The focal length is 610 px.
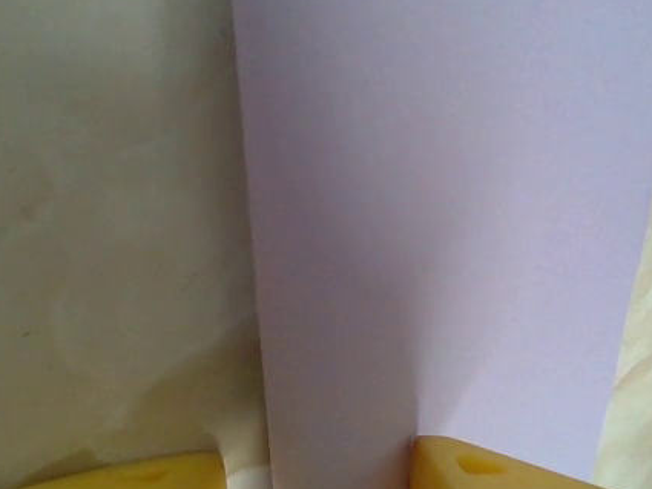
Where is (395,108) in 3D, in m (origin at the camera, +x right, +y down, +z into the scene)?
(0.009, -0.018, 0.079)

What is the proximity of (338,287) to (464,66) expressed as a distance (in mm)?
35

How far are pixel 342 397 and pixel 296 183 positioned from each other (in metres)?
0.035

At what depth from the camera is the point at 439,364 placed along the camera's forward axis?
0.101m

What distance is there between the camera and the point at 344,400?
0.091 m

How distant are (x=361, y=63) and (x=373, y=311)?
0.116 ft

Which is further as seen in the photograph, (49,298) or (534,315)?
(534,315)

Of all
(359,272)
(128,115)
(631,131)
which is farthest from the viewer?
(631,131)

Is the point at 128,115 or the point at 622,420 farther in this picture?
the point at 622,420

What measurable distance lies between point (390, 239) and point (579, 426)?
0.081 meters

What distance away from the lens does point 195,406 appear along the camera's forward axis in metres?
0.082

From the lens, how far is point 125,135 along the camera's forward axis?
6.5 centimetres

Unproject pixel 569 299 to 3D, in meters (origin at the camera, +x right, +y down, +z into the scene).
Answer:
(0.046, 0.011, 0.117)

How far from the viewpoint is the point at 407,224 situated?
87 millimetres

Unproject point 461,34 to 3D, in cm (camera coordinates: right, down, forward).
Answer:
(1.8, -2.8, 8.1)

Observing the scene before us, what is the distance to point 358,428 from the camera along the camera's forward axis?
94 mm

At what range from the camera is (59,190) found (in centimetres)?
6.3

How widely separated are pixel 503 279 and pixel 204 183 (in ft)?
0.184

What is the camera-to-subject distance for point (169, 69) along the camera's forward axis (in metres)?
0.065

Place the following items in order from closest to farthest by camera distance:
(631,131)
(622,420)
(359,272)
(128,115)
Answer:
(128,115) → (359,272) → (631,131) → (622,420)

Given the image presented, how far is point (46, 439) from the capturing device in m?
0.072

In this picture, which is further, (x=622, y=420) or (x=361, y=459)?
(x=622, y=420)
